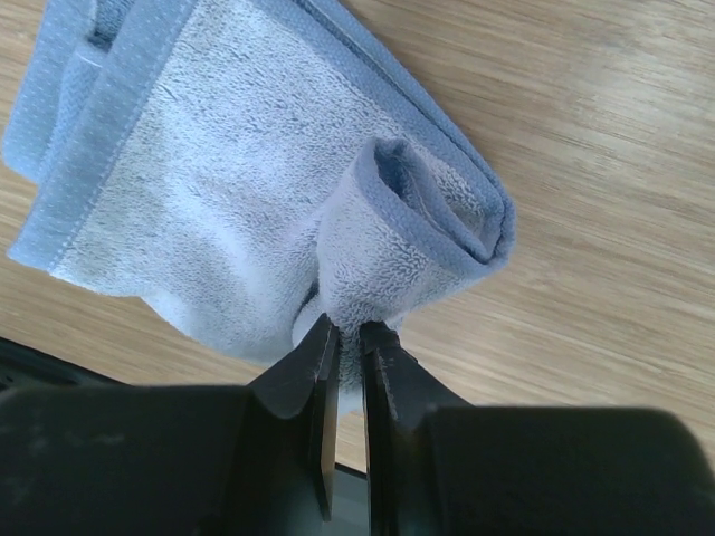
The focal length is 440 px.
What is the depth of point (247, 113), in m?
0.146
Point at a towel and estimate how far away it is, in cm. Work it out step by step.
Location: (244, 170)
Edge pixels: (30, 63), (485, 275)
Span in the image = sqrt((485 - 30)^2 + (275 - 63)^2) = 502 px
Physical span: about 16.9 cm
Distance = focal length * physical span / span in the image = 440 * 16.9 / 502 = 14.8 cm
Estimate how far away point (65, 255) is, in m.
0.173
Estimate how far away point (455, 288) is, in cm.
14.1
